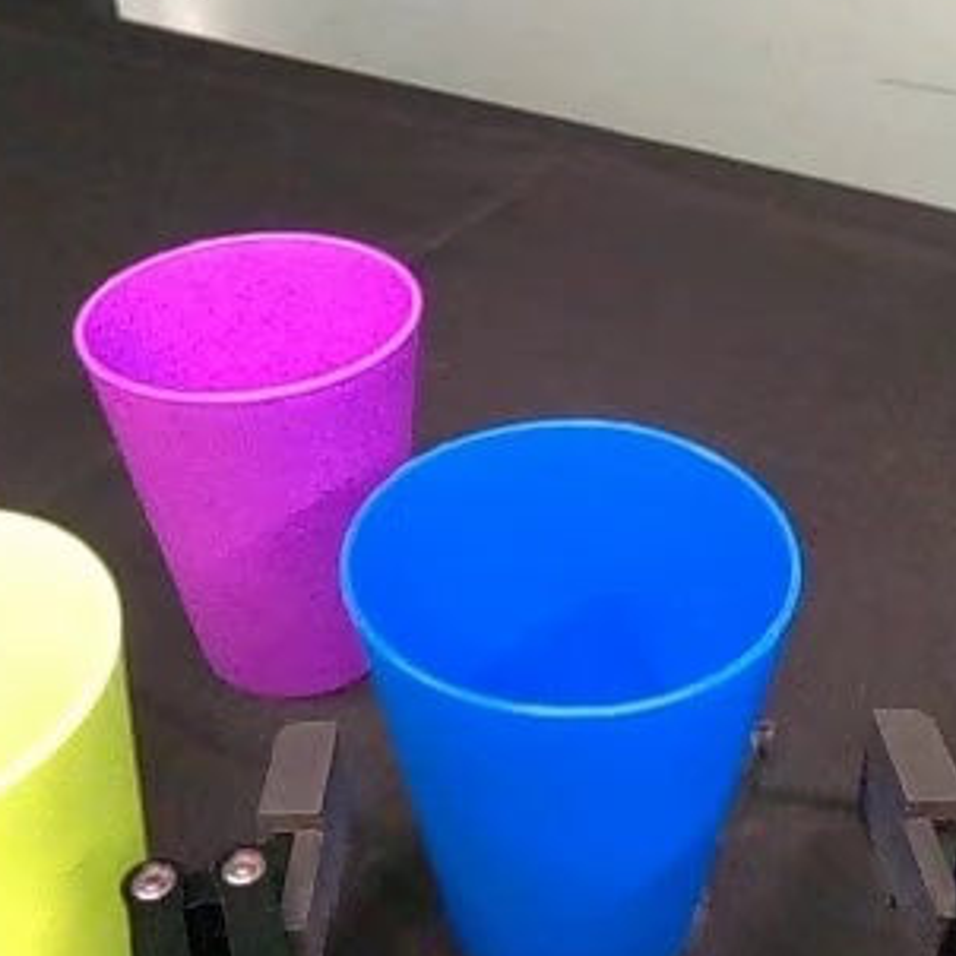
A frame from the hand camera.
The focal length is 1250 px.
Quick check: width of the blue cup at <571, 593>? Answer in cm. About 5.5 cm
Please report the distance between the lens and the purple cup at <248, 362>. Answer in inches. About 10.5 in
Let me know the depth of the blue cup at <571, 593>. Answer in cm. About 21.6 cm
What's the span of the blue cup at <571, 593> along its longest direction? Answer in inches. About 3.3 in
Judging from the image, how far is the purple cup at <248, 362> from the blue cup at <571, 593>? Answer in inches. About 3.7 in
